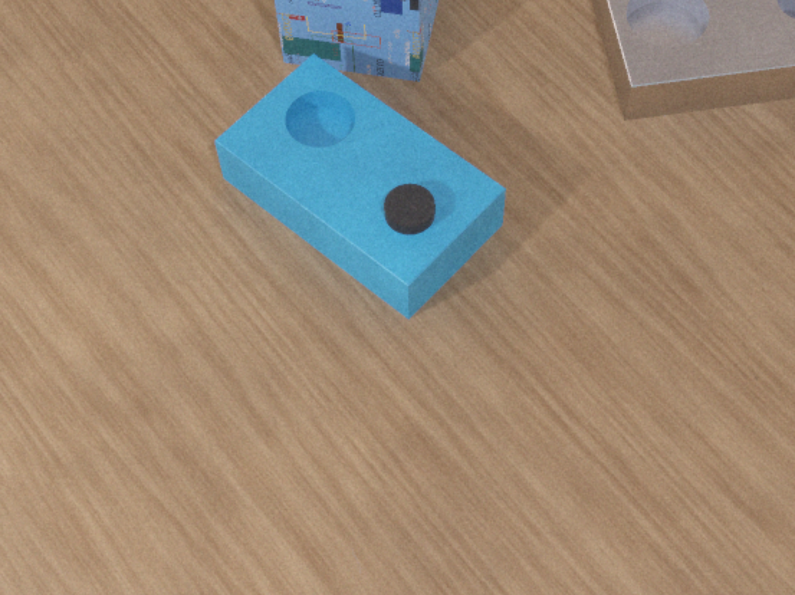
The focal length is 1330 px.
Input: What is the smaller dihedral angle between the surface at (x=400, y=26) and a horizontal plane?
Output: About 90°
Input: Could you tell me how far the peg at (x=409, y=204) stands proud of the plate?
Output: About 0.6 cm
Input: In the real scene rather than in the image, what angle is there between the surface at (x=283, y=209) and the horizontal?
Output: About 90°
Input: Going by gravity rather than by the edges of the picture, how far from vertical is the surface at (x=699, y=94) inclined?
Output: About 0°
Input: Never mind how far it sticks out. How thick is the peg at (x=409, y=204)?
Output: About 2.0 cm
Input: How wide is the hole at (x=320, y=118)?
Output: About 2.9 cm
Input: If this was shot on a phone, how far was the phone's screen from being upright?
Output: About 60°
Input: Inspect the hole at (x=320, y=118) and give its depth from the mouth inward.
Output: About 1.1 cm
